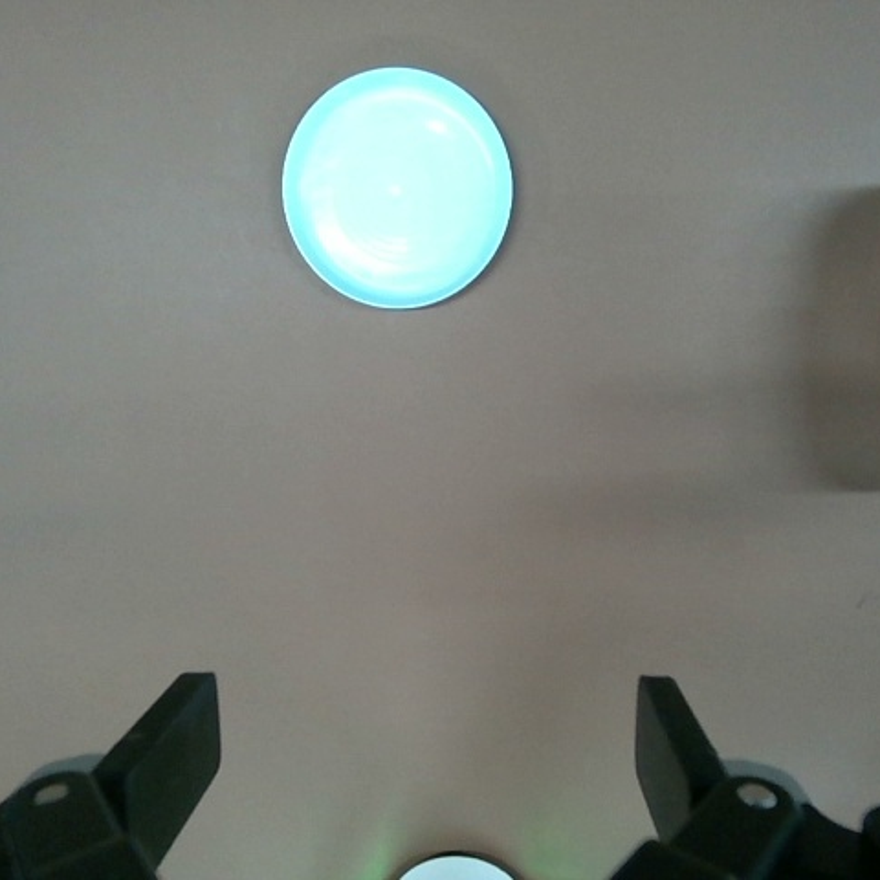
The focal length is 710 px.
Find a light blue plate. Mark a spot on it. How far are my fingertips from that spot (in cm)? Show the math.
Where the fingertips would meet: pixel (426, 716), depth ~ 16.4 cm
Light blue plate: pixel (398, 184), depth ~ 57.9 cm
Forward = object depth - fingertip depth = 57.9 - 16.4 = 41.5 cm
Right of the fingertips ~ -4.9 cm
Down from the fingertips ~ -27.7 cm
Total distance = sqrt(forward**2 + right**2 + down**2) = sqrt(41.5**2 + (-4.9)**2 + (-27.7)**2) = 50.1 cm
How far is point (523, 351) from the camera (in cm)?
61.0
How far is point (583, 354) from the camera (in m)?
0.610
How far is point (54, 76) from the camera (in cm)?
57.5
